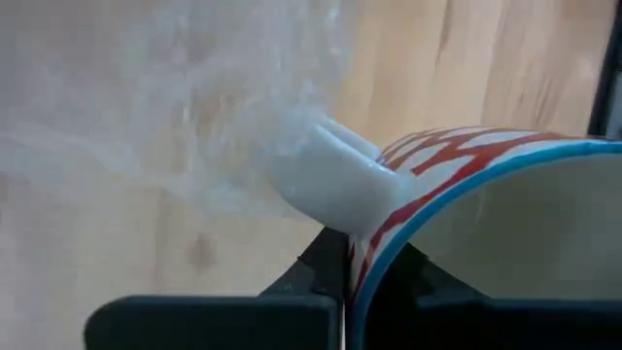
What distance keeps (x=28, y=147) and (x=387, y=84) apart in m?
0.230

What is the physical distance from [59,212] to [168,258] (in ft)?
0.235

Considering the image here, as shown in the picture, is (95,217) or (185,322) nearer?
(185,322)

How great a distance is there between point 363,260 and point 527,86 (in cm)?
23.9

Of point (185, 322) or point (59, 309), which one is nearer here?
point (185, 322)

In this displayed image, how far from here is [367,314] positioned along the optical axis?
0.219ft

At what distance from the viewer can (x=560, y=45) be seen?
0.236 metres

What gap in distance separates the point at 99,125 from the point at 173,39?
7.0 centimetres

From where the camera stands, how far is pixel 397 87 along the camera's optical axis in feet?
0.723

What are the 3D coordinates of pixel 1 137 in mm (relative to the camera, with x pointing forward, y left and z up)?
(185, 185, 24)

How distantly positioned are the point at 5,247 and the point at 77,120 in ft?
0.301

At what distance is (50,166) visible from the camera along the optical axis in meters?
0.191

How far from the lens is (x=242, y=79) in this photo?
203 millimetres

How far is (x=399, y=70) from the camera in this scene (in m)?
0.219

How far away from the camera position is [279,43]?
0.203 metres

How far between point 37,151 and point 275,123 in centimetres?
14.5

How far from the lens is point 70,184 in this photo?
0.195 metres

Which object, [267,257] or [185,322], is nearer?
[185,322]

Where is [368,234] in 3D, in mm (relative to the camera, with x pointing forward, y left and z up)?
(80, -14, -14)

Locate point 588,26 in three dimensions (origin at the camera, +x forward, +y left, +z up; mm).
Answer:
(238, -210, 116)

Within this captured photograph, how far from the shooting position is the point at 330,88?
21.3 centimetres
